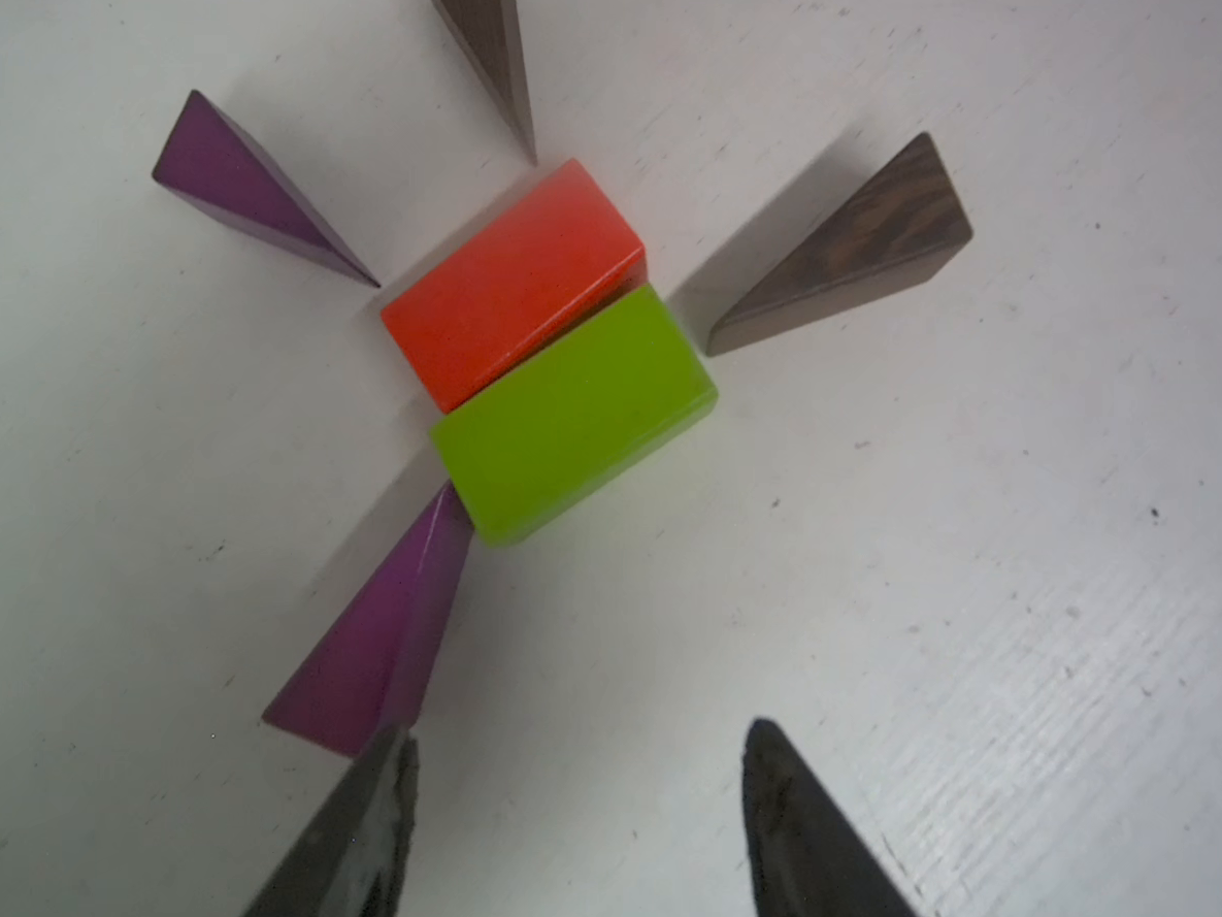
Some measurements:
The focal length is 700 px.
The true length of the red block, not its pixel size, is 59 mm.
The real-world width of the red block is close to 31 mm.
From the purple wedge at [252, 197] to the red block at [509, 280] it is 73 mm.
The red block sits 163 mm from the camera.
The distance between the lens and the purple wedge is 179 mm.
